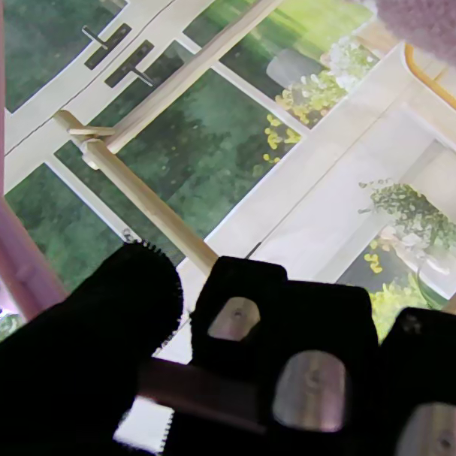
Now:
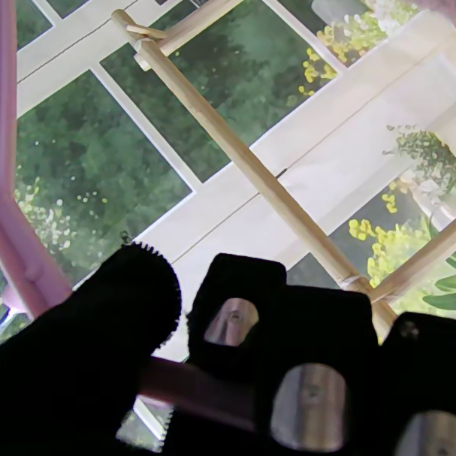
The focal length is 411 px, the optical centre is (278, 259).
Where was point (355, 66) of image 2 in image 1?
[318, 127]
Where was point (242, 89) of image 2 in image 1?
[205, 165]
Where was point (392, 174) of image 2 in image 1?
[371, 233]
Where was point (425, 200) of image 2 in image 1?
[410, 255]
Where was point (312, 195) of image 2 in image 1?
[293, 264]
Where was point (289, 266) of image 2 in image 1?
hidden
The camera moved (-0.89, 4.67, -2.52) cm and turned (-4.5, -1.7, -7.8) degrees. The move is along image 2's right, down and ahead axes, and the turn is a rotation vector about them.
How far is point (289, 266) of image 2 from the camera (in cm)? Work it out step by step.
In image 1: hidden, so can't triangulate
Estimated depth ≈ 46.3 cm
